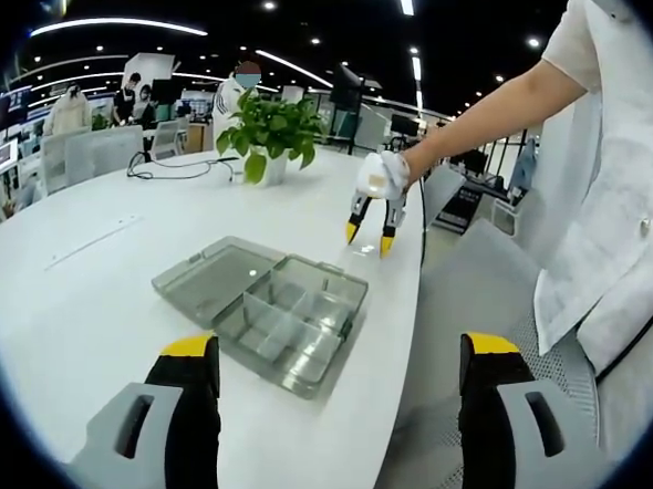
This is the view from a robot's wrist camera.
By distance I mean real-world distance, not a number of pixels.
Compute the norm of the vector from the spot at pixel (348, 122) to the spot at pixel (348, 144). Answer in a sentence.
The distance from the spot at pixel (348, 122) to the spot at pixel (348, 144) is 21.8cm.
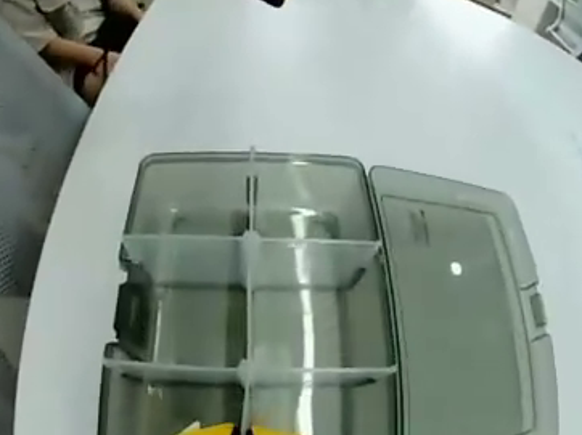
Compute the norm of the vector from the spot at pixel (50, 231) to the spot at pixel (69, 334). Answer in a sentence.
The distance from the spot at pixel (50, 231) to the spot at pixel (69, 334) is 7.5cm.
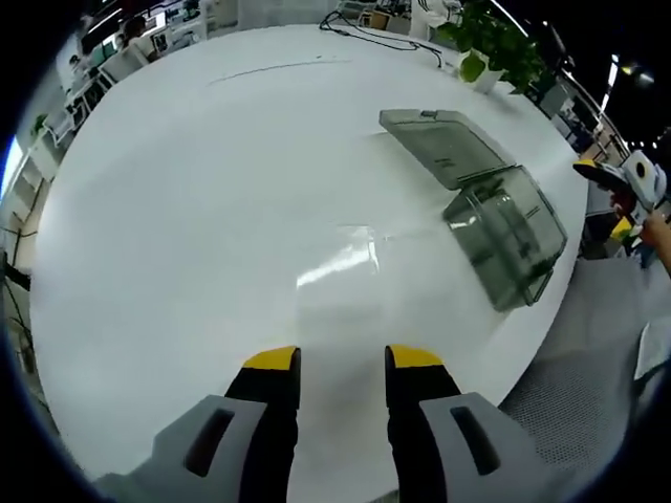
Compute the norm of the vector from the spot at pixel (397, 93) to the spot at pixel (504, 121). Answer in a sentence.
The distance from the spot at pixel (397, 93) to the spot at pixel (504, 121) is 34.4cm.
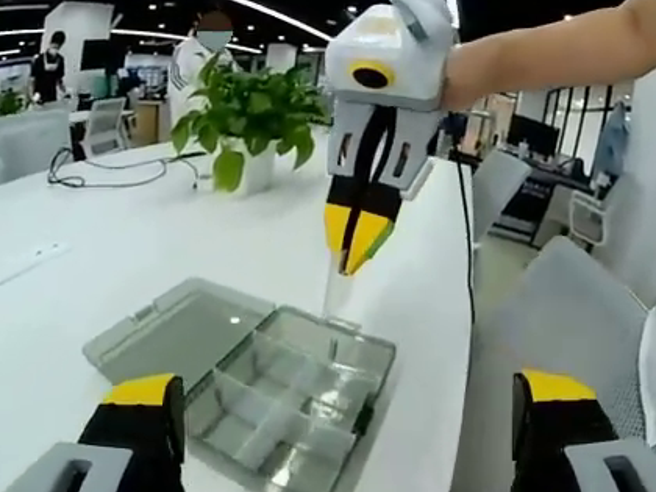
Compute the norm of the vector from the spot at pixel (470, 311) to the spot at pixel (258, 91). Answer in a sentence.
The distance from the spot at pixel (470, 311) to the spot at pixel (258, 91) is 56.1cm.
